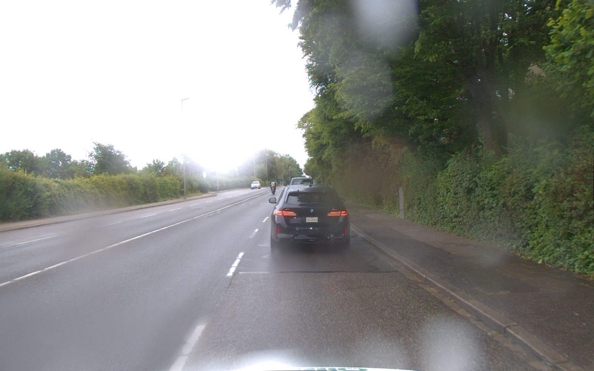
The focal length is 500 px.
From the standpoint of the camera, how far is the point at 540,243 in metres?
8.67

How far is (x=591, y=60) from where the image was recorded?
6.29 metres

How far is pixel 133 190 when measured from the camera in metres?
39.4

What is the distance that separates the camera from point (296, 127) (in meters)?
75.3

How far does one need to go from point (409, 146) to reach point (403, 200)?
2641mm

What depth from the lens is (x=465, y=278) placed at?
301 inches

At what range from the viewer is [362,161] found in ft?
96.2

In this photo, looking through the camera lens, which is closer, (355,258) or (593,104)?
(593,104)

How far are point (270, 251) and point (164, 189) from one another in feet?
134

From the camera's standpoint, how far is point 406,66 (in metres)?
12.1

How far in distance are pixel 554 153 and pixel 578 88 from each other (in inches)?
56.6

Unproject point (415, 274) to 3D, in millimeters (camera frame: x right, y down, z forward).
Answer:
(1987, 1524, 8705)

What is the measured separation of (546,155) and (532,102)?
128cm

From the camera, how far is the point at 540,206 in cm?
869

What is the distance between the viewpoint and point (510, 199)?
9.86 metres

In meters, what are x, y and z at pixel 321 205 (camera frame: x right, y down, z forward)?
(0.42, 0.46, 10.83)

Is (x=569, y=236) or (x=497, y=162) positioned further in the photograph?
(x=497, y=162)

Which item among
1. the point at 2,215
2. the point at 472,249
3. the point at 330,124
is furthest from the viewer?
the point at 330,124

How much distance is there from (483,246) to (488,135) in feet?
11.5

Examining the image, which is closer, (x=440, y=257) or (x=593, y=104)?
(x=593, y=104)

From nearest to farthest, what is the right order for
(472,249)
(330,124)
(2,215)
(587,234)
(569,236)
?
(587,234)
(569,236)
(472,249)
(2,215)
(330,124)

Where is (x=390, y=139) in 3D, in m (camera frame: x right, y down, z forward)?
(3.57, -1.63, 20.13)

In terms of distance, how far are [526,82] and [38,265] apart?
11.6 metres
